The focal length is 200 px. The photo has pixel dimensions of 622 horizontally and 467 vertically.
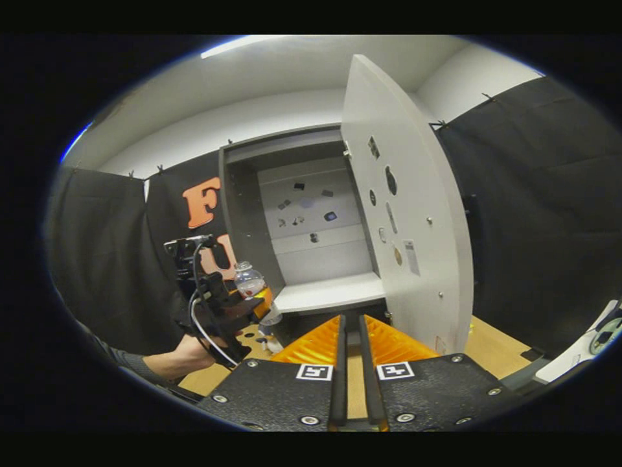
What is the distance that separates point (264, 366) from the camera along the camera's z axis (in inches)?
2.64

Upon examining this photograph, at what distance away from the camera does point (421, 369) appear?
5.1 centimetres

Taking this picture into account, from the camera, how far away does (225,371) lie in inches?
22.10

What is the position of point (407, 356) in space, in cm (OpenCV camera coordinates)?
(4.7, 7.2, 7.2)

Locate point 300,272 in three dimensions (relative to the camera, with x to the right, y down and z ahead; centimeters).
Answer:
(-5.3, 20.4, 89.8)

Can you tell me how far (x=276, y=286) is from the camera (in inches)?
31.48

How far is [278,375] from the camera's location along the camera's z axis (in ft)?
0.197

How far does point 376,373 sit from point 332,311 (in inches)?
36.33

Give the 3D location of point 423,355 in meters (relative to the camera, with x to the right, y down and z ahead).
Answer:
(0.055, 0.072, 0.069)

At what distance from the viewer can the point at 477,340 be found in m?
0.372

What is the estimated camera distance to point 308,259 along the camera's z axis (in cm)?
89.6

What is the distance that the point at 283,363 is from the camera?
70 mm

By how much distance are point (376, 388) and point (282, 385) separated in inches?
1.48

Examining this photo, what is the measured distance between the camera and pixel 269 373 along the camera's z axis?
0.061m

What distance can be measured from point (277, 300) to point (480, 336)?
2.620 feet
